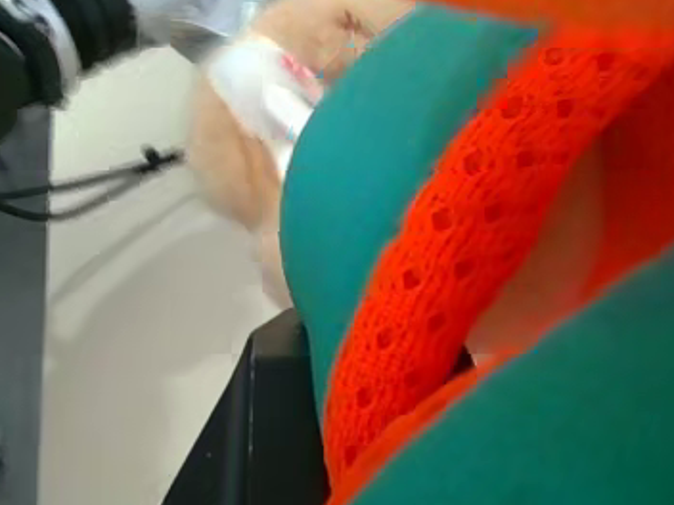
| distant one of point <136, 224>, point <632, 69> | point <136, 224> |
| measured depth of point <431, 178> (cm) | 6.3 |
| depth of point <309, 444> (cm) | 6.5 |
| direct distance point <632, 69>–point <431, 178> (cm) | 1.9 |
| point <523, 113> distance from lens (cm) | 6.4 |
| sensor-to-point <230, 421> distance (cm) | 6.9 |
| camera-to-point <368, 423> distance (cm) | 6.1 |
